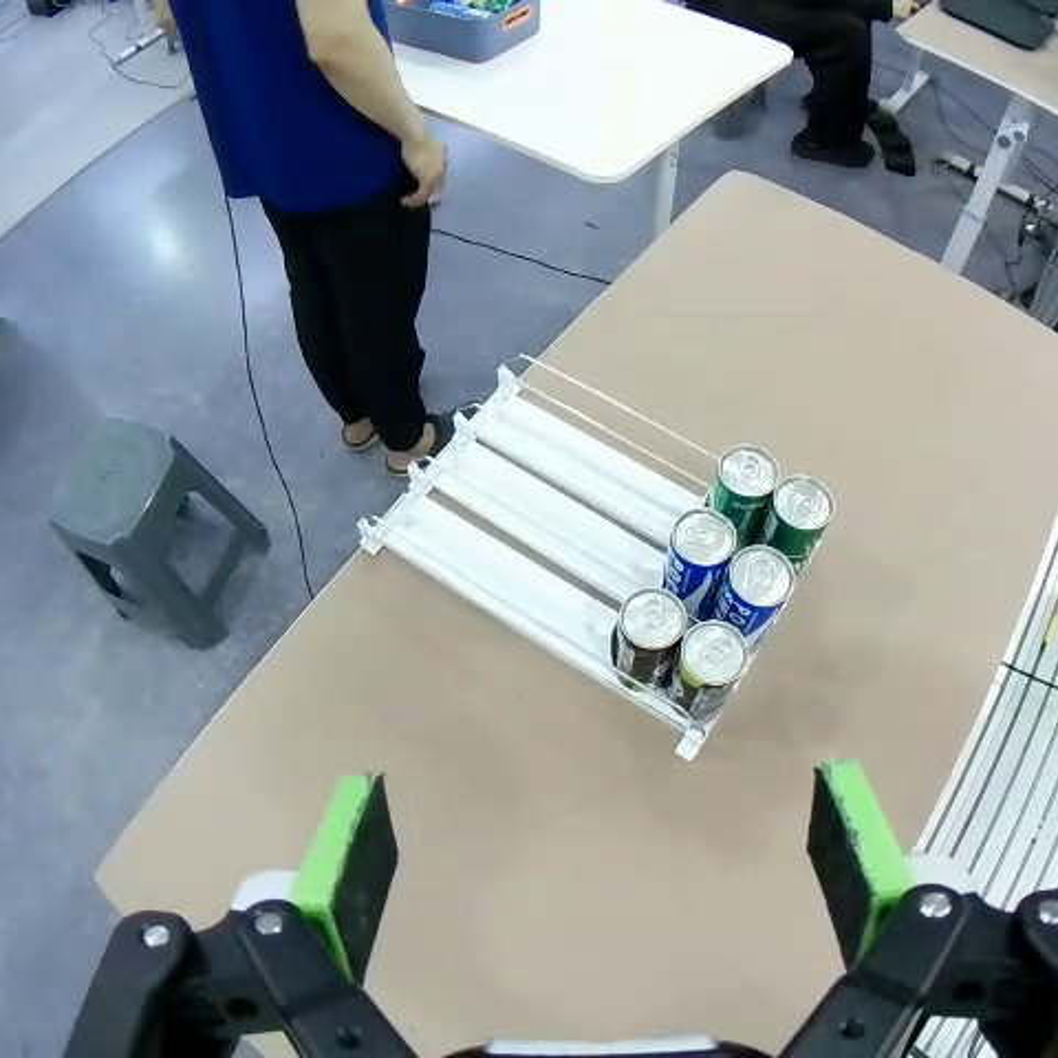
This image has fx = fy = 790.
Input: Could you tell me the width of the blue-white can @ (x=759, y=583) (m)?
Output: Approximately 0.048 m.
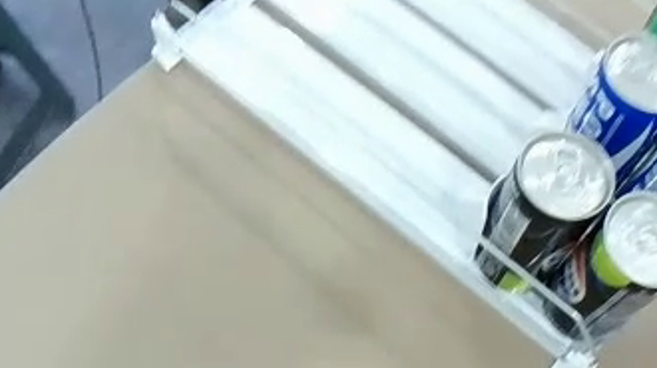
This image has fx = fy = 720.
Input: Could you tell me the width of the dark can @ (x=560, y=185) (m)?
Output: Approximately 0.049 m.
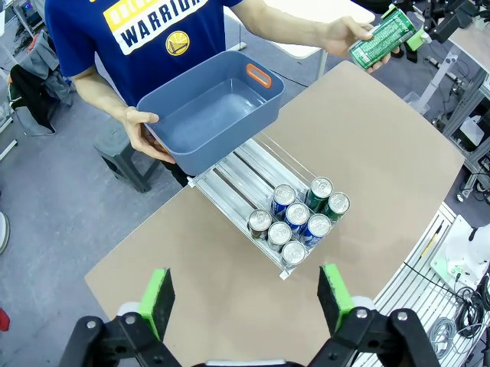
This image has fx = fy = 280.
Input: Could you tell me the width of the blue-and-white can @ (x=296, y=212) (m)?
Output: Approximately 0.052 m.
